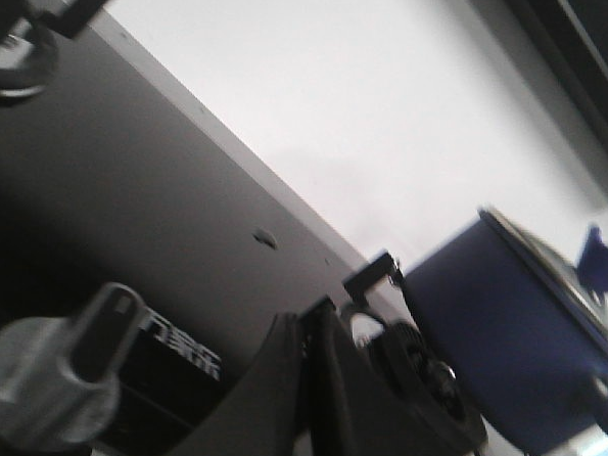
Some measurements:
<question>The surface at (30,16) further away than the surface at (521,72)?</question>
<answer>No</answer>
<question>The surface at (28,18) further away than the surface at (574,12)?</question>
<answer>No</answer>
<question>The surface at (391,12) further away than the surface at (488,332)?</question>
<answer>Yes</answer>
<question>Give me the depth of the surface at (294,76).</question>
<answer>534 mm</answer>
